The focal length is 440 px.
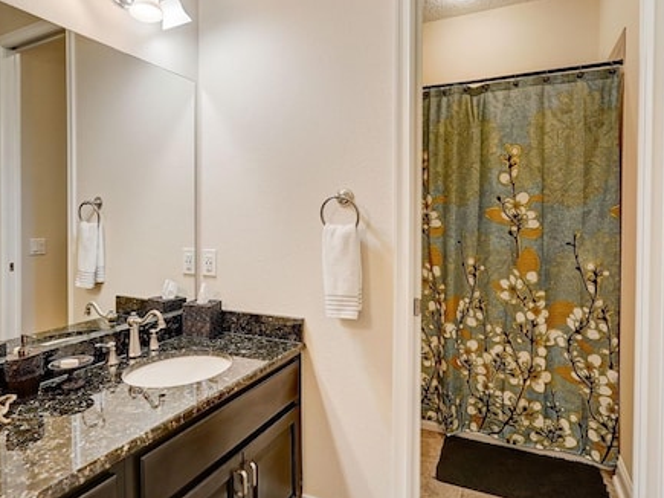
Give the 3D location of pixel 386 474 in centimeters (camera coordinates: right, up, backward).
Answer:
(19, -82, -170)

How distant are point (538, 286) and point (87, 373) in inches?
89.5

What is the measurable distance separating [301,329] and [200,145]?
2.96 feet

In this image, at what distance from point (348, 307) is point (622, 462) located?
1648 mm

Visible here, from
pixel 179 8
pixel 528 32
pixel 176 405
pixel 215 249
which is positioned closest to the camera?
pixel 176 405

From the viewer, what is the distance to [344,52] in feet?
5.38

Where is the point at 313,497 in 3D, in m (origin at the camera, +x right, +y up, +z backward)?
(-0.09, -0.98, -1.81)

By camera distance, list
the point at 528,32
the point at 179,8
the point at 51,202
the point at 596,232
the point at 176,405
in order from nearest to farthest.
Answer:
the point at 176,405 < the point at 51,202 < the point at 179,8 < the point at 596,232 < the point at 528,32

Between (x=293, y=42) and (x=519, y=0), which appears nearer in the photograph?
(x=293, y=42)

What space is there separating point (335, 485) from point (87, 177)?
1.49 metres

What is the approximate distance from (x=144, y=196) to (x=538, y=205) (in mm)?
2049

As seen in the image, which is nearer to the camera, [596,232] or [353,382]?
[353,382]

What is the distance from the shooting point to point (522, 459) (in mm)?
2555

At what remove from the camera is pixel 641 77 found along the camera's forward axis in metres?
1.38

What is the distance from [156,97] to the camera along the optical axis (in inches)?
68.1

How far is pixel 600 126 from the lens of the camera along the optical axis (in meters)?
2.41

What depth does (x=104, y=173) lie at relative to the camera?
157 cm

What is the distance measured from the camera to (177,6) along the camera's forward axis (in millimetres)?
1602

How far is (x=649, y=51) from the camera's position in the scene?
4.41 feet

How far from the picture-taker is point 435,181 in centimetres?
275

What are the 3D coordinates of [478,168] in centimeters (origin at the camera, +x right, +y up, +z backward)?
(83, 47, -265)

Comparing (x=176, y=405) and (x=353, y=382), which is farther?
(x=353, y=382)

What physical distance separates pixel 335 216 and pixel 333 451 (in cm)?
91
